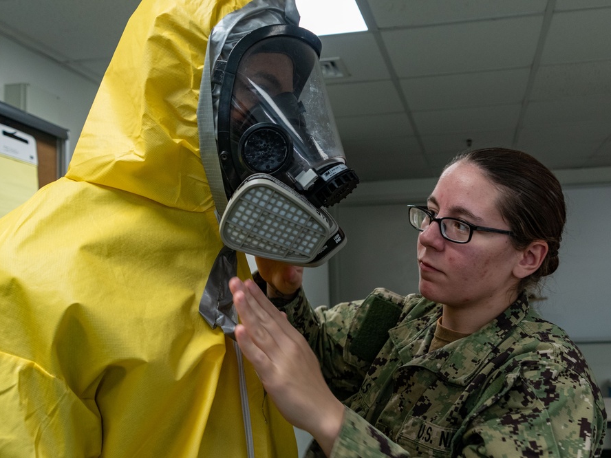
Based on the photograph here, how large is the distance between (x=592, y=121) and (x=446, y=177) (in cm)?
339

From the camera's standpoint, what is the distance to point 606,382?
5532mm

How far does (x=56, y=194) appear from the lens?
0.81 meters

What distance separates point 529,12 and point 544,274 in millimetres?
1537

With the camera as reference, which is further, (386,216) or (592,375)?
(386,216)

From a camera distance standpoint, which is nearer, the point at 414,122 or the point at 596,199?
the point at 414,122

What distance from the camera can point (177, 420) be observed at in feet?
2.69

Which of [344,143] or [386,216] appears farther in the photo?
[386,216]

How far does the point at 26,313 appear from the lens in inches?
27.7

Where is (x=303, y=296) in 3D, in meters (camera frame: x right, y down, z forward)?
(0.00, 0.16, 1.37)

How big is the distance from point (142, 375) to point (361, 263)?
5774 mm

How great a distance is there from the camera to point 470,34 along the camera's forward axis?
2.68 metres

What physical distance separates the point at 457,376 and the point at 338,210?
5452mm

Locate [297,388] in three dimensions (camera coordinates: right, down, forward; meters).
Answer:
(-0.01, 0.23, 0.83)

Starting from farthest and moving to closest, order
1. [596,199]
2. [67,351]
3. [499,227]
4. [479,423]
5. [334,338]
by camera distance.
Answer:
[596,199] > [334,338] > [499,227] > [479,423] > [67,351]

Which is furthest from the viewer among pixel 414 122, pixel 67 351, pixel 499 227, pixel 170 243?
pixel 414 122

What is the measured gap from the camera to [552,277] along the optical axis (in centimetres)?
169

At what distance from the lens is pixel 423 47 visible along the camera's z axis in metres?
2.82

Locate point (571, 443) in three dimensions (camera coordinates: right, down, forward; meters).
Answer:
(0.45, 0.36, 0.98)

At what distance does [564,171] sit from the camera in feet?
19.3

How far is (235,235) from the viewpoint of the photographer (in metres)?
0.82

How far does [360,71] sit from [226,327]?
252cm

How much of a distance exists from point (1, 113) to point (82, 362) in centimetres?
185
